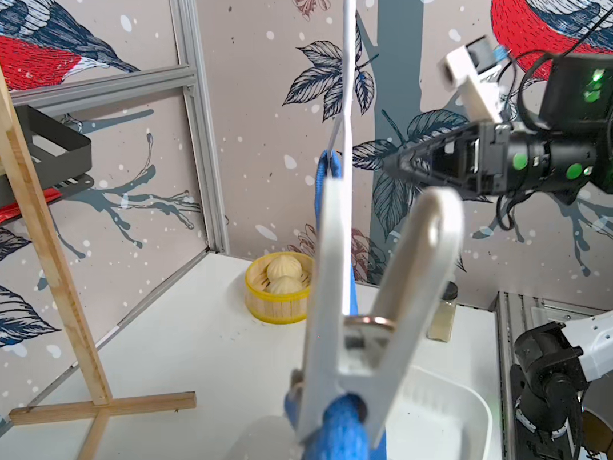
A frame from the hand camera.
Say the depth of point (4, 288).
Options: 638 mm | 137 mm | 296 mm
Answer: 638 mm
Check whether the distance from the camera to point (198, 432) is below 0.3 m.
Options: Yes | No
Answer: No
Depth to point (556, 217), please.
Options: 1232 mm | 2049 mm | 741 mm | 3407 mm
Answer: 741 mm
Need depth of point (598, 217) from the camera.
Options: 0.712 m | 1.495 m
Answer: 0.712 m
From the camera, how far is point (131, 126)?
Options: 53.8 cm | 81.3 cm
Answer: 81.3 cm
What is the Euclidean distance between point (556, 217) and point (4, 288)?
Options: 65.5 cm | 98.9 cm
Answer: 98.9 cm
